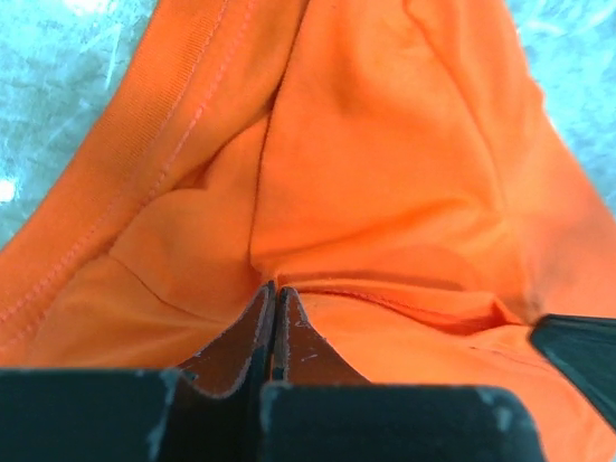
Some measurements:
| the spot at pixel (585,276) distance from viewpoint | 32 cm |
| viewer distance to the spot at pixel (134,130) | 14 cm |
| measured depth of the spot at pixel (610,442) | 47 cm |
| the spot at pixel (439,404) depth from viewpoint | 3 cm |
